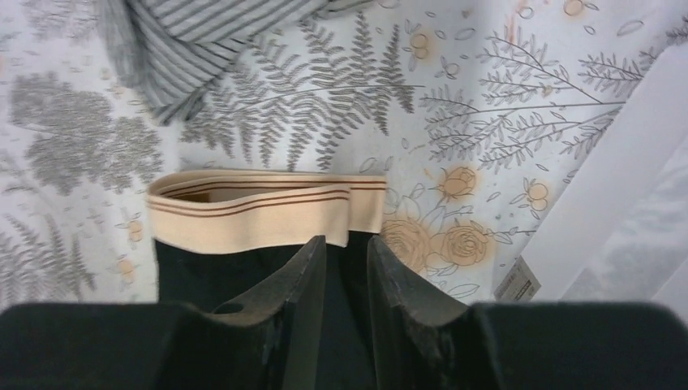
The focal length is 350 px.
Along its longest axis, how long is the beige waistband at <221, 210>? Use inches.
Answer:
It comes to about 5.5 inches.
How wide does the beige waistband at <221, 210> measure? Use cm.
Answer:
My estimate is 4.8 centimeters.
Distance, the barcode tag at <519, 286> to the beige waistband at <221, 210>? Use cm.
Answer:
Straight line: 17.3 centimeters.
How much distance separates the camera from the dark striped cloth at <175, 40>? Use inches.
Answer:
Its depth is about 8.0 inches.
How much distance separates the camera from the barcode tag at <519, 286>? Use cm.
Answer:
Looks like 18.9 centimeters.
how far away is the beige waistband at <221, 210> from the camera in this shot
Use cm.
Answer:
About 20.6 centimeters.
